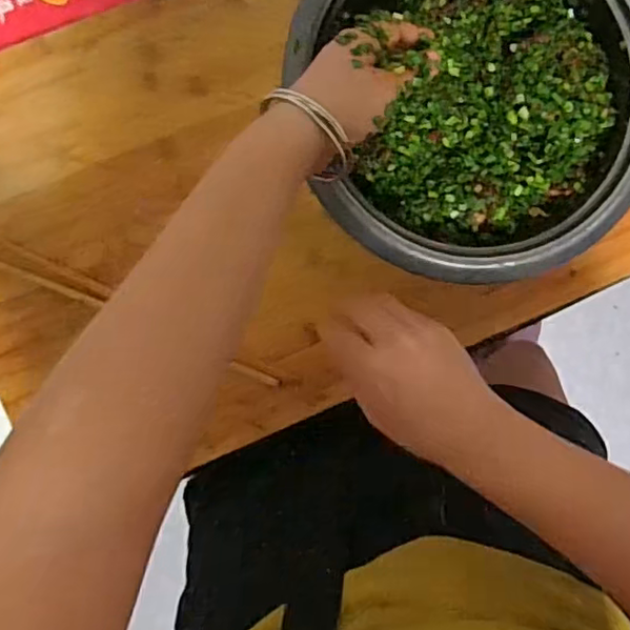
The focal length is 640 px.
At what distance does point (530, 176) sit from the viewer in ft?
1.44

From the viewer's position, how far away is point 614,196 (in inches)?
15.83

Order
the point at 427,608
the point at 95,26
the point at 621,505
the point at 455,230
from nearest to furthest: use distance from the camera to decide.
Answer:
the point at 621,505 → the point at 427,608 → the point at 455,230 → the point at 95,26

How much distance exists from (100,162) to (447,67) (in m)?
0.29

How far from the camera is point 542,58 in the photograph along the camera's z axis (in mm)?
413

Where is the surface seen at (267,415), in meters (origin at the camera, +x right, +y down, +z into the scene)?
(-0.035, 0.080, 0.560)

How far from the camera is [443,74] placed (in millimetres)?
453

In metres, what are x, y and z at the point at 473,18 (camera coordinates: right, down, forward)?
(0.119, -0.224, 0.442)

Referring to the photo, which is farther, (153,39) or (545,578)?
(153,39)

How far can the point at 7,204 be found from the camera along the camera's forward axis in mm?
546

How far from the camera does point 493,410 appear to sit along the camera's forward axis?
1.239 ft

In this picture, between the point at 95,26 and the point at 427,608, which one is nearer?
the point at 427,608

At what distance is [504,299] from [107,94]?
1.204 feet

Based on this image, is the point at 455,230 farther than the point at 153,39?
No

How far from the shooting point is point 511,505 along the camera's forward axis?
0.37m

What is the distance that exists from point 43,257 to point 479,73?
38.0 centimetres

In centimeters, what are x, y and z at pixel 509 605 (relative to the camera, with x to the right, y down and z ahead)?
(11.7, 16.7, 39.0)

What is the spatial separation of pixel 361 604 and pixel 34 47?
0.47 metres

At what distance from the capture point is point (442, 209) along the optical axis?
0.45 m

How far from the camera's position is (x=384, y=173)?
46.4cm

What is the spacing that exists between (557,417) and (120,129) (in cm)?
51.9

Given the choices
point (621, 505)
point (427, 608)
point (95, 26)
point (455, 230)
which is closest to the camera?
point (621, 505)
